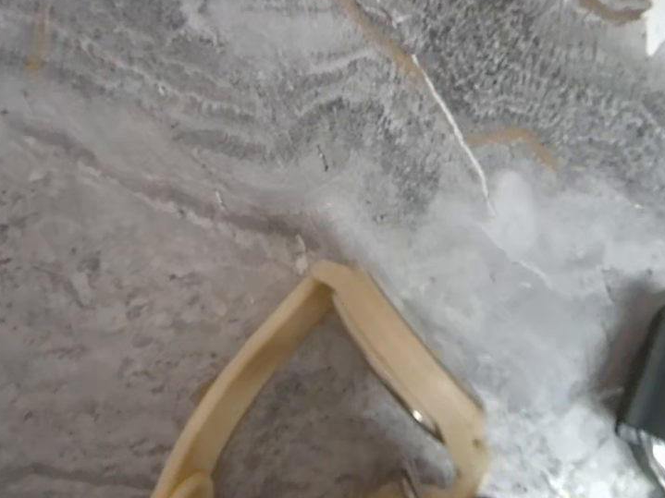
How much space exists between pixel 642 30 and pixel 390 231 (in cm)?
6.6

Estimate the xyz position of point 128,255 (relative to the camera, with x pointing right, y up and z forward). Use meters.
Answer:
(-0.037, -0.001, 0.116)

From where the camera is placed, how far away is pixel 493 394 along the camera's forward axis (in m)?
0.125

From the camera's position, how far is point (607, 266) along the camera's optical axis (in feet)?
0.410

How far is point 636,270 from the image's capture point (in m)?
0.126

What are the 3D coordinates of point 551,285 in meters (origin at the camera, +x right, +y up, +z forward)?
(0.044, -0.006, 0.124)

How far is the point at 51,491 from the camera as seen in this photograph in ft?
0.390

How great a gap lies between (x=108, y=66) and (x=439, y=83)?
0.062m

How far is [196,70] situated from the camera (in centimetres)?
11.5

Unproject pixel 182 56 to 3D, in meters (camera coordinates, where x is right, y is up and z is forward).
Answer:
(-0.028, 0.034, 0.114)

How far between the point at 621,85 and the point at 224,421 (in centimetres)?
9.9

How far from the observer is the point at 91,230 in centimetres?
11.6

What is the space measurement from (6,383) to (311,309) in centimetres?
5.5

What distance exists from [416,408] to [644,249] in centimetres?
5.6

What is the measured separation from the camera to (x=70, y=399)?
0.118 meters

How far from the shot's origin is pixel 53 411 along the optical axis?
0.386 ft

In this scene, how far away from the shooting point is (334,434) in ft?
0.402
